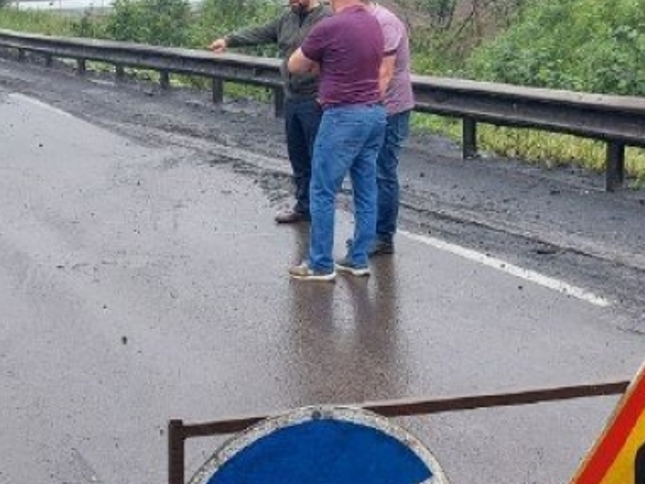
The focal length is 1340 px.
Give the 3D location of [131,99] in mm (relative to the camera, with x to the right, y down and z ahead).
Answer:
(-2610, -1944, 18289)

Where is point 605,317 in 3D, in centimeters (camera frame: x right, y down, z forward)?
(153, 41, 730)

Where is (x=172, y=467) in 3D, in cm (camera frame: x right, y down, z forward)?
(-38, 57, 338)

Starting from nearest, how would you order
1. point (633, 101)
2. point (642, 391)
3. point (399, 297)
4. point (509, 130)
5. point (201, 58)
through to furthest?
point (642, 391)
point (399, 297)
point (633, 101)
point (509, 130)
point (201, 58)

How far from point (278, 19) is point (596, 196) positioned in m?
2.82

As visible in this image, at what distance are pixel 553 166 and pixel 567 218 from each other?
7.80 feet

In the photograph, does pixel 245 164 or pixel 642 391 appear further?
pixel 245 164

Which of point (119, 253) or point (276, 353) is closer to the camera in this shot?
point (276, 353)

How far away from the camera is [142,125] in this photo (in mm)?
15449

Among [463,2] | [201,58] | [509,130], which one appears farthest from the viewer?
[463,2]

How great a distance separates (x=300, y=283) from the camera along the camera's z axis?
8.29 m

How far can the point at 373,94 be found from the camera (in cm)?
830

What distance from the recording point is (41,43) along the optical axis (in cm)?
2379

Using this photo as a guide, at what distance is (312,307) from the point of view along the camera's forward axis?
7.77 m

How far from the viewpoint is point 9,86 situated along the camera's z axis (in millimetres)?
20320

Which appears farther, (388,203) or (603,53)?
(603,53)

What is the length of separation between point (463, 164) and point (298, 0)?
339 cm

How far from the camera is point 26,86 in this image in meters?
20.2

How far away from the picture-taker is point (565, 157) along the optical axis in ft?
39.7

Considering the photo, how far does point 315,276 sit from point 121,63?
12.7 metres

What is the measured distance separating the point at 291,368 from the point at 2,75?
16724mm

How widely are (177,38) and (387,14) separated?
3173cm

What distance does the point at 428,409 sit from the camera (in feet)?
11.8
